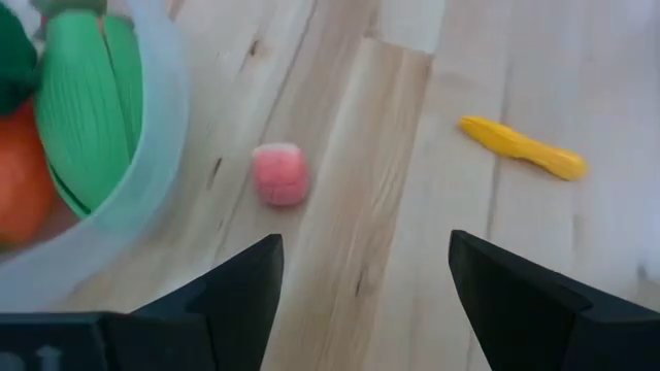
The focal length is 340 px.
Say whether the spot at column 312, row 22 is located less than 20 inches from the camera that shot this. Reply YES or NO. Answer: YES.
quick q: the pink-red strawberry seen at column 281, row 172 under 4 inches from the cam? Reply YES or NO. Answer: NO.
Is the spot at column 218, row 349 nearer to the point the photo was taken from than the spot at column 596, row 63? Reply YES or NO. Answer: YES.
